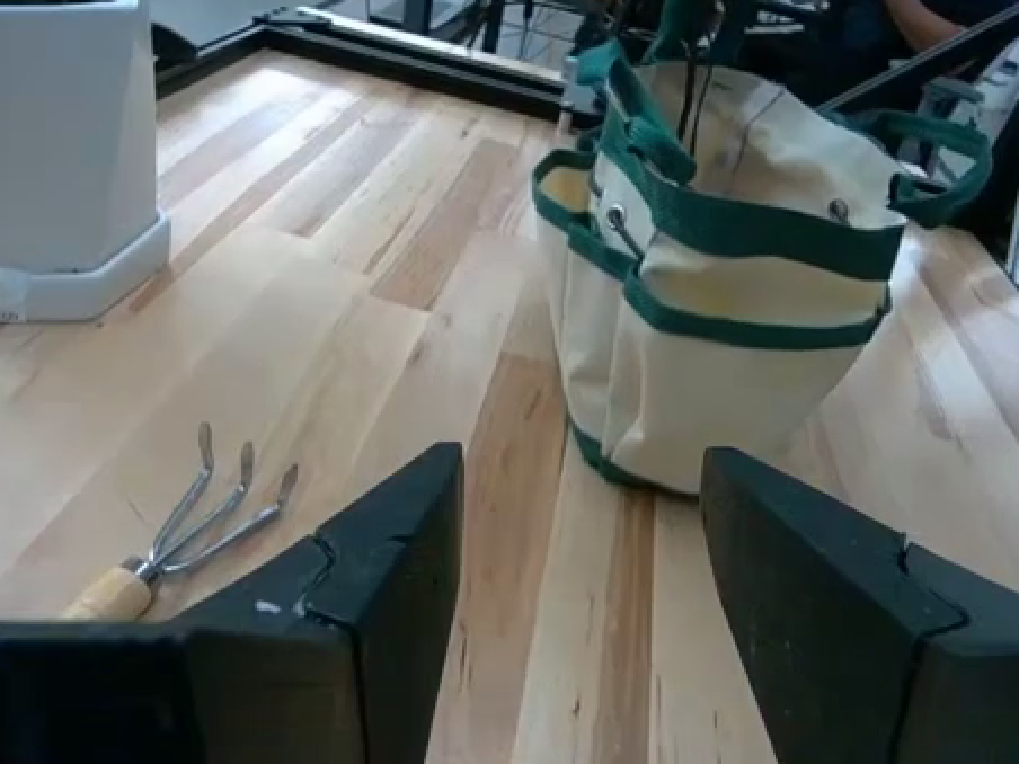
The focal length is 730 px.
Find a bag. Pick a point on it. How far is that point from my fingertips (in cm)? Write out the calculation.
Where the fingertips would meet: pixel (586, 492), depth ≈ 11.0 cm
Bag: pixel (722, 242), depth ≈ 24.6 cm
Ahead = object depth − fingertip depth = 24.6 − 11.0 = 13.6 cm
Right of the fingertips ≈ 5.9 cm
Down from the fingertips ≈ -6.0 cm
Total distance = √(ahead² + right² + down²) = √(13.6² + 5.9² + (-6.0)²) = 16.0 cm
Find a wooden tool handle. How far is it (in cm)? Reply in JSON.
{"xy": [116, 598], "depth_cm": 22.9}
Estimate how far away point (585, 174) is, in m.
0.329
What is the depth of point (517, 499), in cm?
30.8
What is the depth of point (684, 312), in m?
0.263
